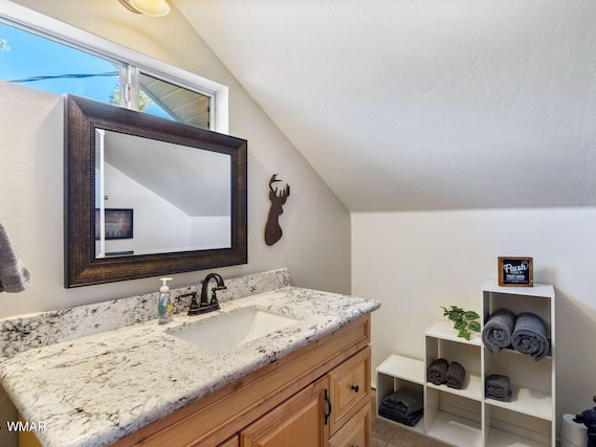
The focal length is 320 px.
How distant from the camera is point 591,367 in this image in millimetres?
1771

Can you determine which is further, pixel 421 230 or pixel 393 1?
pixel 421 230

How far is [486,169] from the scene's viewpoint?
5.72 ft

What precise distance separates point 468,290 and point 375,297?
68 cm

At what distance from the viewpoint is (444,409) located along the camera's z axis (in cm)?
217

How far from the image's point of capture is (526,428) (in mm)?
1909

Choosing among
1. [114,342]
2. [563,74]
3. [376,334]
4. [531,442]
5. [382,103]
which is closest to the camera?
[114,342]

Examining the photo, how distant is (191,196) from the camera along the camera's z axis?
1.44 meters

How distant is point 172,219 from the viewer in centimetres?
136

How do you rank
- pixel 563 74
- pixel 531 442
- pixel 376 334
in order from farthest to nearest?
pixel 376 334 > pixel 531 442 > pixel 563 74

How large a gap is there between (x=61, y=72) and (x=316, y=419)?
1551 millimetres

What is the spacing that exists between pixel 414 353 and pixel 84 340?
2.10 metres

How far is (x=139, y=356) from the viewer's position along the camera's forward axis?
91 centimetres

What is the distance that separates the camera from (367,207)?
2452 millimetres

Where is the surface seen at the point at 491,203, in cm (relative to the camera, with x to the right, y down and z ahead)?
(121, -12, 198)

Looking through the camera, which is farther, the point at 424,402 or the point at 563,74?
the point at 424,402

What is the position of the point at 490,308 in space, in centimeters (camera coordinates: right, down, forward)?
(116, 51, 192)

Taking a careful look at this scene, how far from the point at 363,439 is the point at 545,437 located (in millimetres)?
1242

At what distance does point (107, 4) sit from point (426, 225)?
212 cm

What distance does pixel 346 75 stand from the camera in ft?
4.87

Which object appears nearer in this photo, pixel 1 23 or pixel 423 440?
pixel 1 23

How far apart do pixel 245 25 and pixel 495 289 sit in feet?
6.14

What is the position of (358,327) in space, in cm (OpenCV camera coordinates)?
(27, 46, 140)
